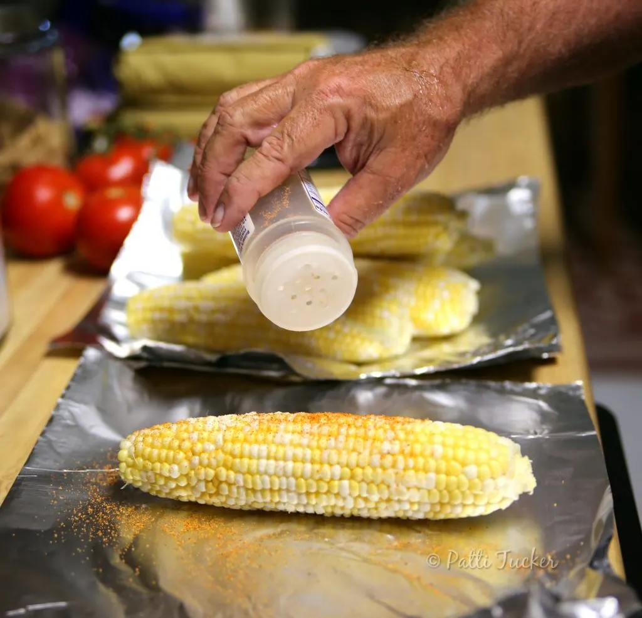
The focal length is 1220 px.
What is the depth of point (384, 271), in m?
0.692
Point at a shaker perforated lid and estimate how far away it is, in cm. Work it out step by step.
Position in the image: (305, 281)
Opposite edges: (259, 305), (350, 254)
Size in the image = sqrt((350 - 259)**2 + (305 - 254)**2) = 104 px
Real size ~ 4.7 cm
Depth = focal length * real size / size in the image = 1220 * 4.7 / 104 = 55.1 cm
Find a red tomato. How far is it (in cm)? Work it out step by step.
Position in the image: (106, 224)
Opposite edges: (87, 262), (125, 186)
Size in the image = sqrt((125 - 87)**2 + (262 - 186)**2) = 85 px
Real size ~ 5.4 cm
Depth = focal length * real size / size in the image = 1220 * 5.4 / 85 = 77.5 cm
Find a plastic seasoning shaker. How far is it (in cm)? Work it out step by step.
Position in the image: (295, 257)
Opposite edges: (277, 188), (315, 329)
Size in the image = sqrt((315 - 277)**2 + (329 - 188)**2) = 146 px
Real size ~ 6.6 cm
Depth = focal length * real size / size in the image = 1220 * 6.6 / 146 = 55.2 cm
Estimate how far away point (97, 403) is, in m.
0.626
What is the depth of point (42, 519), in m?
0.552
